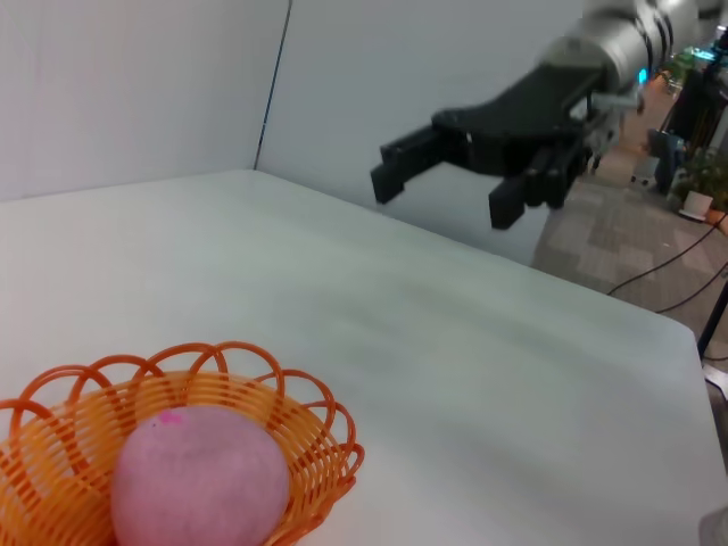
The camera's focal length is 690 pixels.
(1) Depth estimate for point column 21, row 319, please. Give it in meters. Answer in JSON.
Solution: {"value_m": 0.394}
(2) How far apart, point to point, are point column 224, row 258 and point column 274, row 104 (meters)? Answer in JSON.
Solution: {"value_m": 0.368}
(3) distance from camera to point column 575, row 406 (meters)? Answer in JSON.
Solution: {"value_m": 0.473}
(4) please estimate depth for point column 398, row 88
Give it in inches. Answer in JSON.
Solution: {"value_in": 32.2}
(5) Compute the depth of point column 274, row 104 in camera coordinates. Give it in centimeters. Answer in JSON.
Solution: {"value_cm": 87.2}
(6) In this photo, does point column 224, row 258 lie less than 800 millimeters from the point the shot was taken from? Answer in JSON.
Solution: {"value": true}
